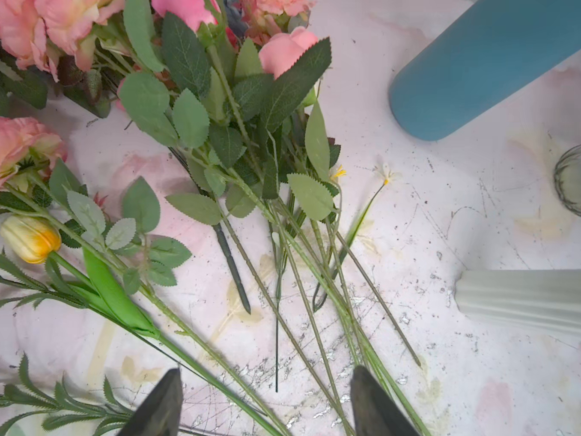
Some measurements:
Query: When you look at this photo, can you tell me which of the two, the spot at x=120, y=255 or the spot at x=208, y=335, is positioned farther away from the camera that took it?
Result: spot at x=208, y=335
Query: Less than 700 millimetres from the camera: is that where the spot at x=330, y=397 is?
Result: yes
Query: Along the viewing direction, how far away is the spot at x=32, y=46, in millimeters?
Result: 196
